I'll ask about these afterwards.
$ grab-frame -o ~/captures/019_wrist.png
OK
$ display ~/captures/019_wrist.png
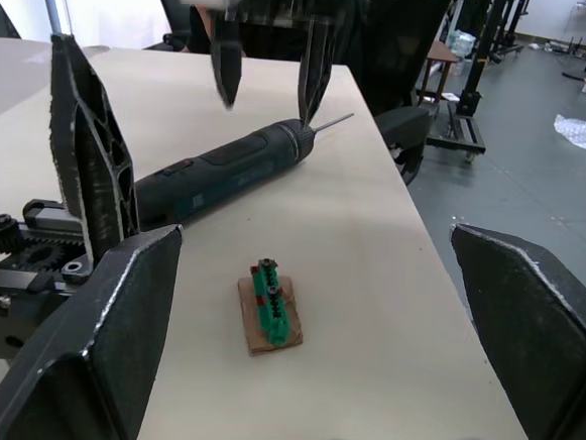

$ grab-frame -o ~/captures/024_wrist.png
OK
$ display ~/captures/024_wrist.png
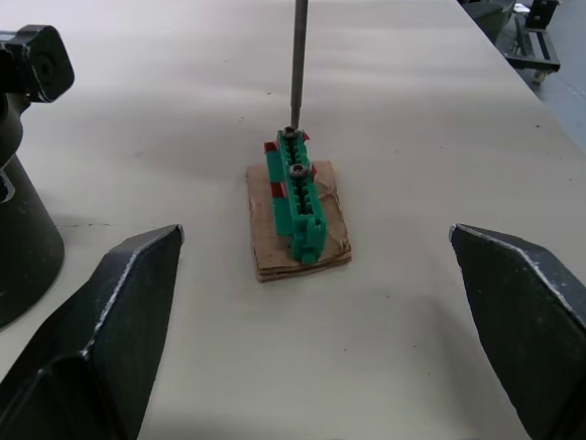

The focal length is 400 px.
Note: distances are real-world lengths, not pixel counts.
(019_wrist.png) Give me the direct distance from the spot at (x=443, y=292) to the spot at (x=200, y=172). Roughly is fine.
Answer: 167 mm
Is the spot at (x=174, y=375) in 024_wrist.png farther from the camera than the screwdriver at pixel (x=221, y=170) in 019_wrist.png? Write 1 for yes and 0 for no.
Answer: 0
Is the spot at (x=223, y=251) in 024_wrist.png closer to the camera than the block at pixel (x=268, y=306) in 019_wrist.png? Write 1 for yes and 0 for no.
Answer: 1
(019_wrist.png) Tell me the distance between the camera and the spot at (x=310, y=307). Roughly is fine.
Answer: 218 mm
